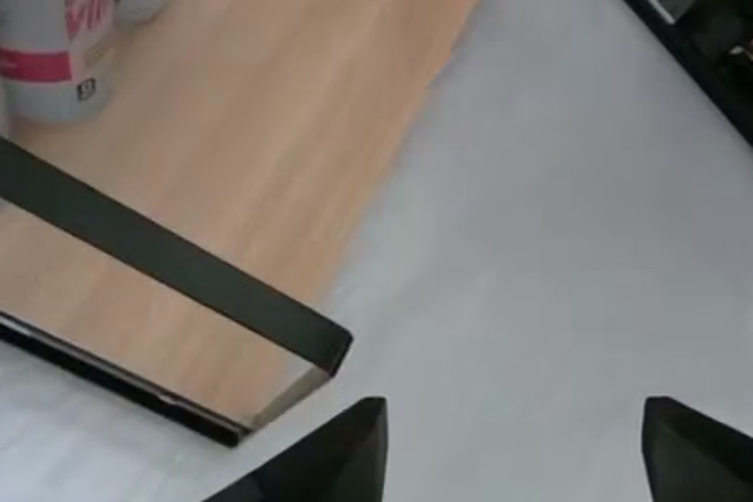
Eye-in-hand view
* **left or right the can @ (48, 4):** left
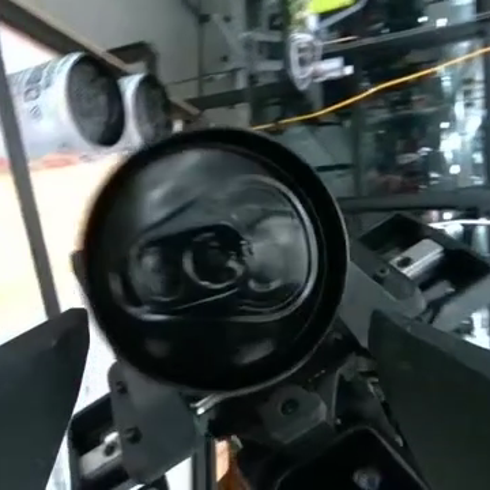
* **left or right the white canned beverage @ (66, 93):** left
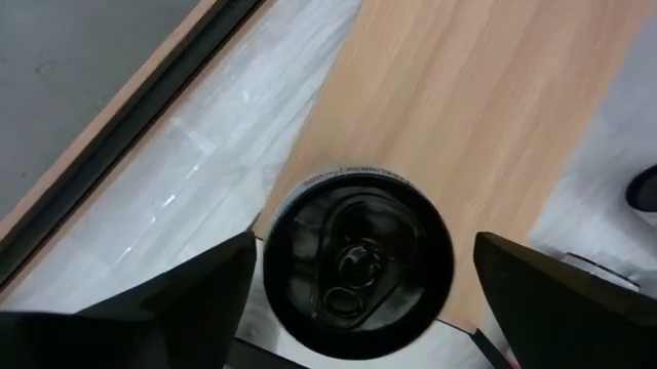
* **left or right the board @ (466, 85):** right
